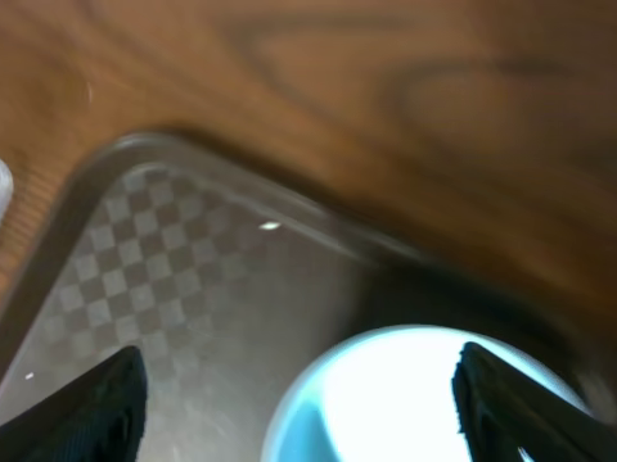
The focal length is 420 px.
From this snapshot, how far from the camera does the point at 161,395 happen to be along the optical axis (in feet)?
0.684

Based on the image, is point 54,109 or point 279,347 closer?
point 279,347

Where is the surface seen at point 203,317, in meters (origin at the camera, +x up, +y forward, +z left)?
(-0.045, 0.213, 0.054)

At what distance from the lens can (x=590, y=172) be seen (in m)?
0.214

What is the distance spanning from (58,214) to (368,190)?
17.1 cm

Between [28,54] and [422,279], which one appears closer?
[422,279]

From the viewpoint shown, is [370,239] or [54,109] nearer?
[370,239]

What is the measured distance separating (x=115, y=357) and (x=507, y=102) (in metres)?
0.221

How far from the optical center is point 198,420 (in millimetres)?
206

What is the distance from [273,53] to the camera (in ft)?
0.772

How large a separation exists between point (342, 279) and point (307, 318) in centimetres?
2.6

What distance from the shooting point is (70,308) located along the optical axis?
218mm

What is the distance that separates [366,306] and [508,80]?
0.141 metres

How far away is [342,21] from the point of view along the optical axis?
0.235 meters

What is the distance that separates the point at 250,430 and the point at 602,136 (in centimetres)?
23.1

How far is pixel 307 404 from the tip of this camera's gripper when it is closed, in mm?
98

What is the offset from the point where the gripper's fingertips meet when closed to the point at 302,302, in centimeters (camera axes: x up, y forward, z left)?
(-0.2, 11.6, -0.1)

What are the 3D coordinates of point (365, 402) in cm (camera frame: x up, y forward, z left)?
(-8.3, 20.2, -2.7)

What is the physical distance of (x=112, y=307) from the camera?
0.216 metres

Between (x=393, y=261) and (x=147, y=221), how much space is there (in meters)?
0.132

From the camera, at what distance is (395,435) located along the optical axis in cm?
19.9

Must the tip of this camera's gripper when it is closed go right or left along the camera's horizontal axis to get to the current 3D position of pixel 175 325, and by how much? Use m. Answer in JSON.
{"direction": "left", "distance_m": 0.065}

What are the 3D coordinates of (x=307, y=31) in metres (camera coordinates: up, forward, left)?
(0.114, 0.236, 0.000)

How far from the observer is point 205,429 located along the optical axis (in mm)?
205

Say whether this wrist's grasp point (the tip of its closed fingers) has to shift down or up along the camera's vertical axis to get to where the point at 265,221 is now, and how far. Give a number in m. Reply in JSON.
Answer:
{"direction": "up", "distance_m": 0.039}
